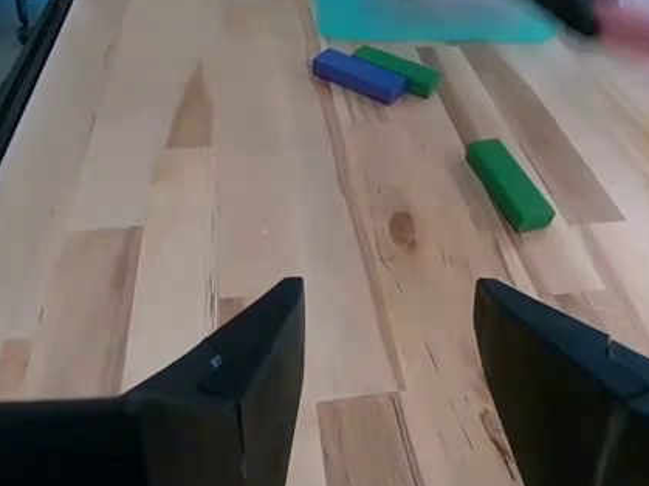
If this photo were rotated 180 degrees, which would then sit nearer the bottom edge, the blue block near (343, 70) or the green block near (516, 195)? The blue block
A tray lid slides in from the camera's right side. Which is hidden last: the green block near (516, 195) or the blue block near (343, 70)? The blue block
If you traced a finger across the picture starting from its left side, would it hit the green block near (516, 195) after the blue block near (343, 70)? Yes
